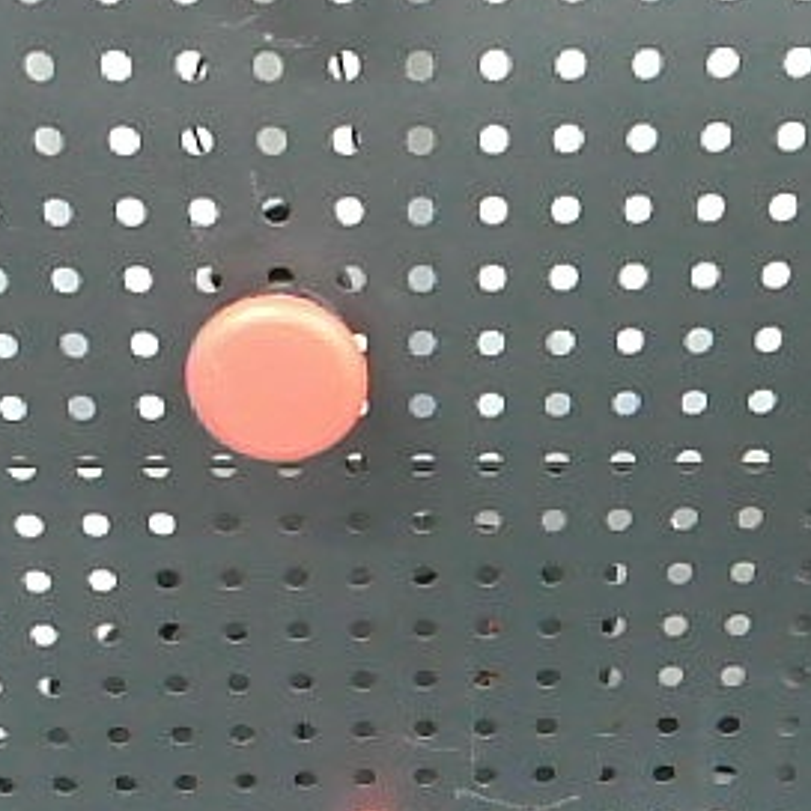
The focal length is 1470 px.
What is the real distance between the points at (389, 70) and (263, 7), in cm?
2.8
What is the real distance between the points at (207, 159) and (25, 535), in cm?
10.5
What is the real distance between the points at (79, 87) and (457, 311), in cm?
9.4
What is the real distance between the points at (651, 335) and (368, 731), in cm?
13.0
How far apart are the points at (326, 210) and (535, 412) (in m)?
0.07
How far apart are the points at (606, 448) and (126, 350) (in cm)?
11.3
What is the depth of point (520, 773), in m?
0.39
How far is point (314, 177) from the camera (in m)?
0.32
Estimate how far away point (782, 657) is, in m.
0.37
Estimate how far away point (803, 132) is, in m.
0.31
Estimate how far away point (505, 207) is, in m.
0.32
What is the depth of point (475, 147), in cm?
31.5
